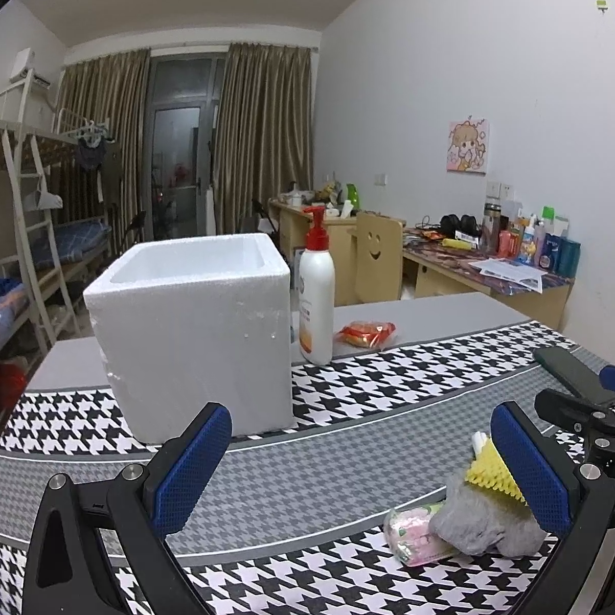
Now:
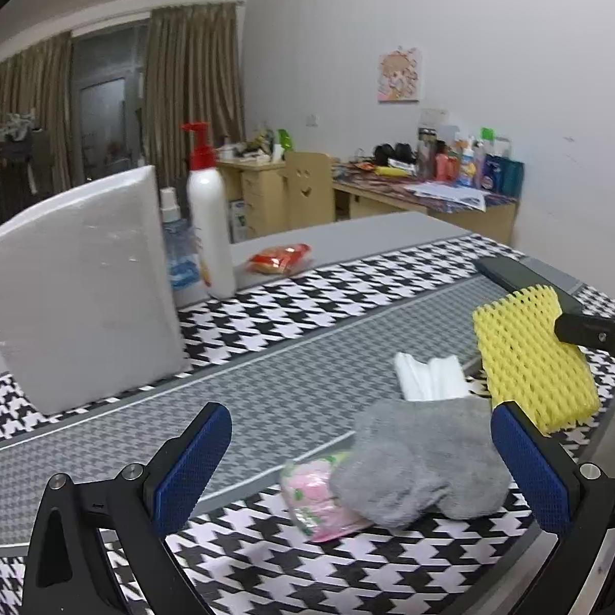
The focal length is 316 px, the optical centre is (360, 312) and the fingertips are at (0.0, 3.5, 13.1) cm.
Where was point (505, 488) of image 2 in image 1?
[541, 538]
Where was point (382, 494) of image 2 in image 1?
[468, 532]
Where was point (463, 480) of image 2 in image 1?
[514, 529]
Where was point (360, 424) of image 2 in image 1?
[450, 484]
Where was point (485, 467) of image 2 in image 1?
[529, 522]
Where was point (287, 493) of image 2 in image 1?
[391, 531]
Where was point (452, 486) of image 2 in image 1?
[507, 532]
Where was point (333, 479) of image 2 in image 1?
[433, 521]
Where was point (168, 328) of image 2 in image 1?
[286, 389]
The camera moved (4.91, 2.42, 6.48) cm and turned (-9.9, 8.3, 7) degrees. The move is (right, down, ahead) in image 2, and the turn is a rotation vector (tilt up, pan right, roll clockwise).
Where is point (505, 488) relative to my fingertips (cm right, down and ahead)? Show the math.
In image 1: (541, 538)
Lens distortion: too large to triangulate
Estimated depth ≈ 14.5 cm
Right of the camera ≈ 8.2 cm
Down from the camera ≈ 10.0 cm
Offset = (right, down, depth) − fingertips = (8.2, 10.0, 14.5) − (0.0, 3.5, 13.1) = (8.2, 6.5, 1.4) cm
If I closed now, would that point be between the fingertips? no
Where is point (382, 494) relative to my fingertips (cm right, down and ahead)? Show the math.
In image 1: (468, 532)
Lens distortion: too large to triangulate
Estimated depth ≈ 11.7 cm
Right of the camera ≈ 0.9 cm
Down from the camera ≈ 7.7 cm
Offset = (right, down, depth) − fingertips = (0.9, 7.7, 11.7) − (0.0, 3.5, 13.1) = (0.9, 4.2, -1.4) cm
If I closed now, would that point be between the fingertips? no
